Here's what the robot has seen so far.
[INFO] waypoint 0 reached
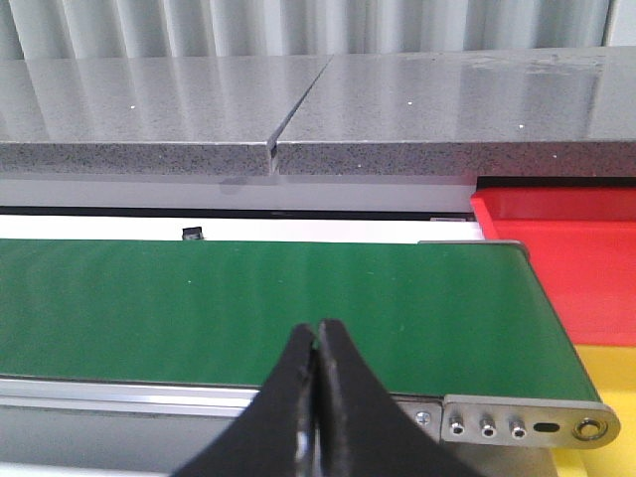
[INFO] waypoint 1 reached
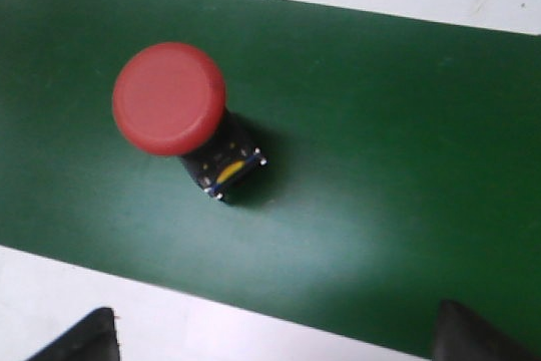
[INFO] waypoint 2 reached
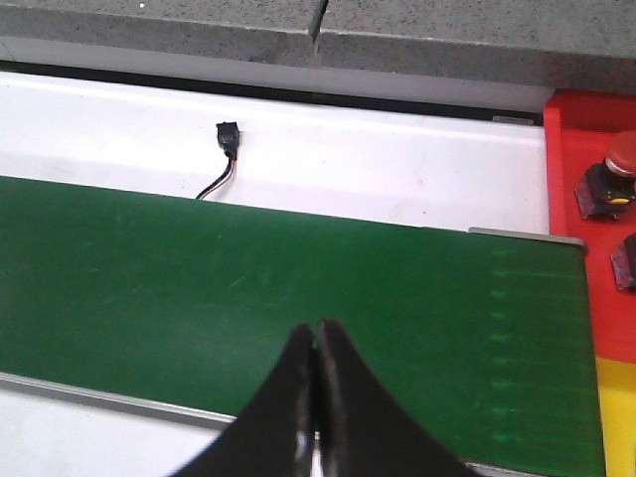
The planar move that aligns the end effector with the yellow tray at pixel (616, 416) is 203mm right and 170mm down.
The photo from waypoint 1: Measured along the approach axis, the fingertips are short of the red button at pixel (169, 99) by 63mm.
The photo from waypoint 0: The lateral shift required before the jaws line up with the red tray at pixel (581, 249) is 256mm right.
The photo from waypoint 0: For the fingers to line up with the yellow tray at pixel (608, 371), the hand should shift 189mm right.
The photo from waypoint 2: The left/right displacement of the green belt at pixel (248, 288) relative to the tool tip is 49mm left.
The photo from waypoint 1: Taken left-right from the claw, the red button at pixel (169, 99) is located 37mm left.
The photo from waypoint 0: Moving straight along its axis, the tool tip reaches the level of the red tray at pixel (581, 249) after 349mm.
